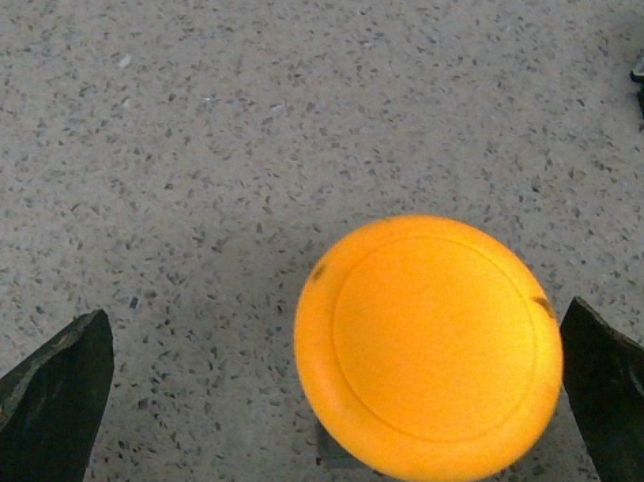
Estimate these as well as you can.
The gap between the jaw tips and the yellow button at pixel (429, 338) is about 2.9cm.
